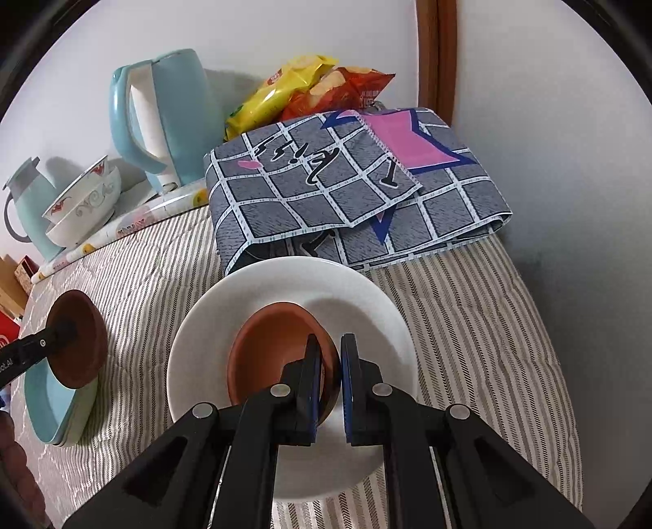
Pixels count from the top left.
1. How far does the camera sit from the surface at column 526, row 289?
Roughly 6.9in
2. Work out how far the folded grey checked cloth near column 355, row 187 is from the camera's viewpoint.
Roughly 8.2in
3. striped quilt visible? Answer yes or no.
Yes
